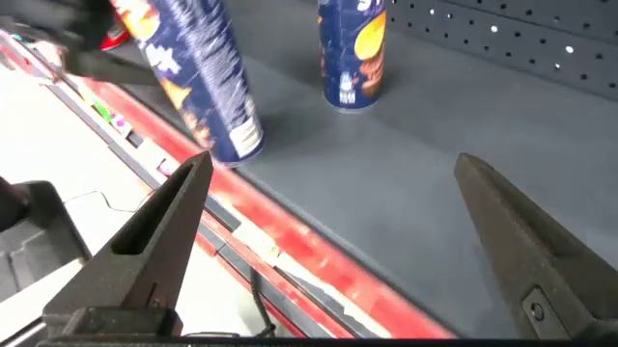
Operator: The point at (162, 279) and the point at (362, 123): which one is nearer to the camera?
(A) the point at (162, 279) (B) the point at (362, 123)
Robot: (A) the point at (162, 279)
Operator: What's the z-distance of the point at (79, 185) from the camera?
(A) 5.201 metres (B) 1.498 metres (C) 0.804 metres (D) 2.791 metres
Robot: (B) 1.498 metres
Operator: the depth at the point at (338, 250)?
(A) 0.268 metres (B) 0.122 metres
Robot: (A) 0.268 metres
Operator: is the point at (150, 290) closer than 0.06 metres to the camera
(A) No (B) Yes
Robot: (A) No
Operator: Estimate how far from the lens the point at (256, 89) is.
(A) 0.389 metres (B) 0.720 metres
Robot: (A) 0.389 metres
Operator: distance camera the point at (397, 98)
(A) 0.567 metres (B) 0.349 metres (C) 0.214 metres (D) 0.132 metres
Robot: (B) 0.349 metres
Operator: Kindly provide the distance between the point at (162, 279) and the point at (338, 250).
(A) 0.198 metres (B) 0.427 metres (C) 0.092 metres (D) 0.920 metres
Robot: (A) 0.198 metres
